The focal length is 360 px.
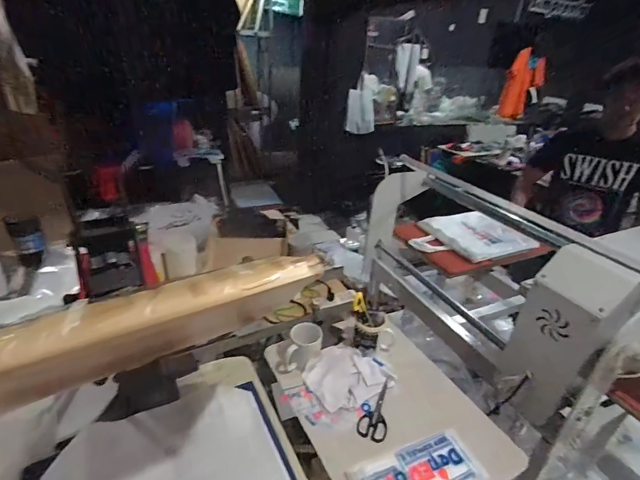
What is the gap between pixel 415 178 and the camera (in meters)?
1.452

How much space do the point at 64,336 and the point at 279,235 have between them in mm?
1214

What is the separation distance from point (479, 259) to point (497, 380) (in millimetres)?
493

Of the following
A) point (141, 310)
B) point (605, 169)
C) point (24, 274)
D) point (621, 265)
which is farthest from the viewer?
point (605, 169)

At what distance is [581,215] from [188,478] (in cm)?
183.3

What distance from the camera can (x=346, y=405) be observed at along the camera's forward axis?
85.5cm

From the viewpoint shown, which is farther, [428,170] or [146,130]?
[146,130]

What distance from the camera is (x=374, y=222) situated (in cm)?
150.3

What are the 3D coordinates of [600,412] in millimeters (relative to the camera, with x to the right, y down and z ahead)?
(875, 537, 1135)

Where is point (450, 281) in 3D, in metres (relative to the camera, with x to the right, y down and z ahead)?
(0.682, 0.215, 1.895)

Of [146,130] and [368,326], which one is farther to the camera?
[146,130]

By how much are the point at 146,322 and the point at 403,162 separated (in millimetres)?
1274

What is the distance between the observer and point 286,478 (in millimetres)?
581

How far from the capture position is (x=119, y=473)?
57.3 cm

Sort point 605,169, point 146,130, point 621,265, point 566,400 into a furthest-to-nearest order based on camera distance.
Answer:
point 146,130, point 605,169, point 566,400, point 621,265

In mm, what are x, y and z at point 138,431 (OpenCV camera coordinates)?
(-317, 335, 637)

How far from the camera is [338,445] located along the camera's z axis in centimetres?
77.6

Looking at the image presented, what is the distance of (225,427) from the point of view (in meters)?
0.655

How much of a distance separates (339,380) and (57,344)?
2.409 ft

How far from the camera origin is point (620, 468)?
1477 millimetres

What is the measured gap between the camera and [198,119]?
2.507m

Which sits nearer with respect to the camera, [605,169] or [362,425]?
[362,425]

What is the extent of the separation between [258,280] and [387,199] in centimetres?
119.3
